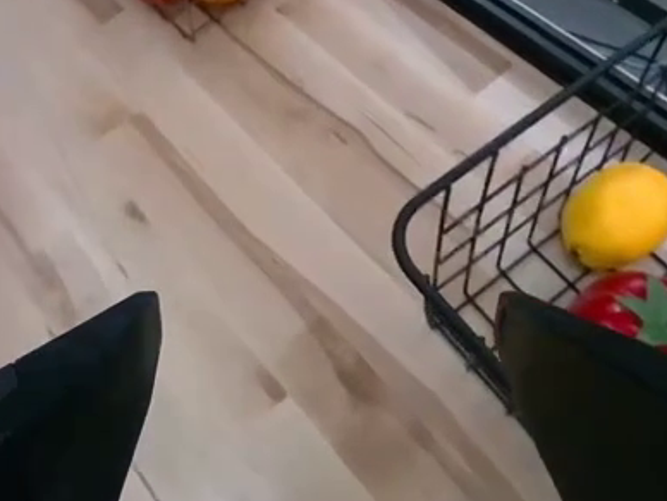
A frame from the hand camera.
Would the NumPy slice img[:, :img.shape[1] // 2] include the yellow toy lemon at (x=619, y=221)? no
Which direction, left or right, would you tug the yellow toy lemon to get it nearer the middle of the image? left
